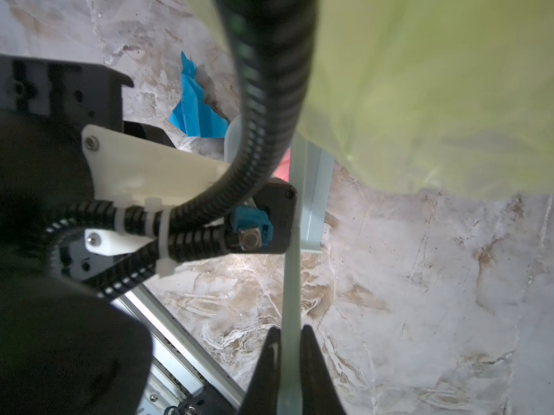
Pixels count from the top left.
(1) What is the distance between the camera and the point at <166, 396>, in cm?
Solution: 31.1 cm from the camera.
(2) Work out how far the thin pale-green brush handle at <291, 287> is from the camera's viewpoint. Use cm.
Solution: Close to 9.9 cm.
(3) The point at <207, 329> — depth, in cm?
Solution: The point at <207, 329> sits about 29.0 cm away.
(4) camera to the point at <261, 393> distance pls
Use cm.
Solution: Its depth is about 6.3 cm.
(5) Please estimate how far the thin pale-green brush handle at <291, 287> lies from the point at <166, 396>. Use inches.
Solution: About 12.8 in, straight-line.
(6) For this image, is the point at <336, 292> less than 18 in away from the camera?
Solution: yes
